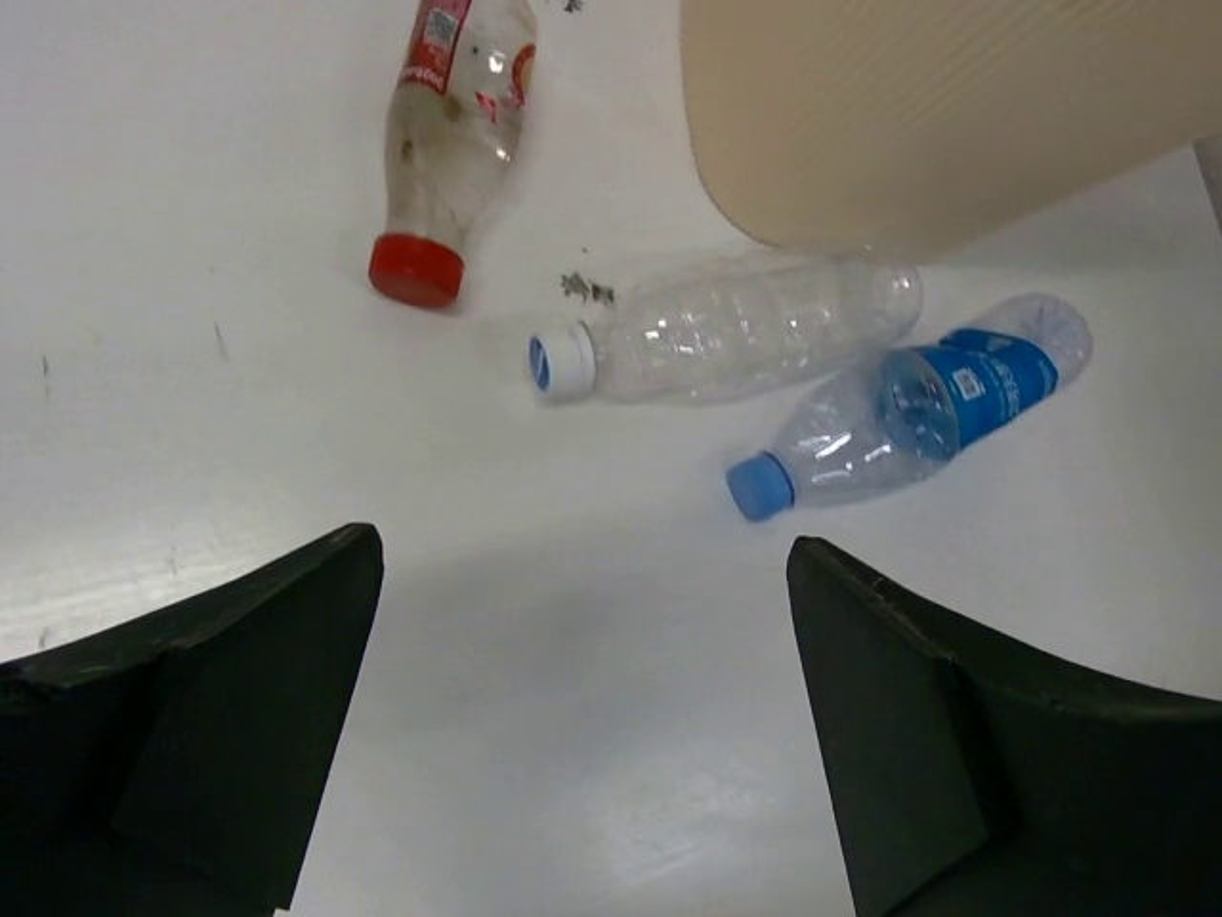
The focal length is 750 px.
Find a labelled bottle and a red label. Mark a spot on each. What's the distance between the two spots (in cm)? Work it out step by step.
Labelled bottle: pixel (464, 81), depth ≈ 33.5 cm
Red label: pixel (447, 29), depth ≈ 33.0 cm
Offset across the image ≈ 2.1 cm
Depth offset = 33.5 − 33.0 = 0.5 cm
Total distance = √(offset across the image² + depth offset²) = √(2.1² + 0.5²) = 2.2 cm
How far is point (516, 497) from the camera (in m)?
0.35
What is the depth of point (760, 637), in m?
0.39
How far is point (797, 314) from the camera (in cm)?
42.5
